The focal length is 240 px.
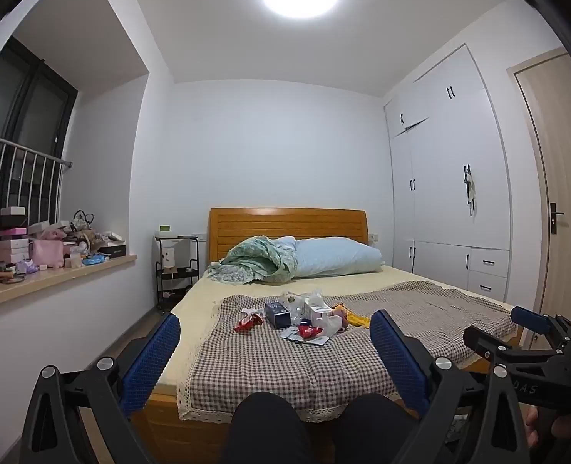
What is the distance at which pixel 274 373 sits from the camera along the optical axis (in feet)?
1.72

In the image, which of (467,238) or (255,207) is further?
(255,207)

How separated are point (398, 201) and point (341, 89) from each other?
1.72 meters

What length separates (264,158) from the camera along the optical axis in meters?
2.60

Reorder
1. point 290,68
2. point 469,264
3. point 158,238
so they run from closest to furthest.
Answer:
point 469,264, point 158,238, point 290,68

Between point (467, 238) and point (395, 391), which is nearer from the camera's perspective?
point (395, 391)

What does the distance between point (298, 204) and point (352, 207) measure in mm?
660

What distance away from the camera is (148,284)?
1.93 m

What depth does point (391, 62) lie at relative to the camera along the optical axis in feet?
6.60

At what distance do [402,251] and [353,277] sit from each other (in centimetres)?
123.6

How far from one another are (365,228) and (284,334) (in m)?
2.18

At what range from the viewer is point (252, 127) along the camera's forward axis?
2.59 meters

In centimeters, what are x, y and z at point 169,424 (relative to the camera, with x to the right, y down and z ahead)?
(-28.7, 48.3, 39.4)

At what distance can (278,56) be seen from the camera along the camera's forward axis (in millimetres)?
2140

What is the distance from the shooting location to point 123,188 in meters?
1.57

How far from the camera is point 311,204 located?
8.775 feet

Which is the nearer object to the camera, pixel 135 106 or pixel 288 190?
pixel 135 106

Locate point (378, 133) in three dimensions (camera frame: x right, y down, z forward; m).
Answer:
(1.278, -1.357, 2.866)

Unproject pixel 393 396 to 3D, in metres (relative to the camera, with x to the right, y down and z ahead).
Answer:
(0.309, 0.445, 0.488)

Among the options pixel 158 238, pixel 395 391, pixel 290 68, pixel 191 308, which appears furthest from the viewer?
pixel 290 68

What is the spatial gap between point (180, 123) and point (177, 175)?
683mm

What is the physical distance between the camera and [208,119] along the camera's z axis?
2502mm

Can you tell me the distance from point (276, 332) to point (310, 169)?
2.20m
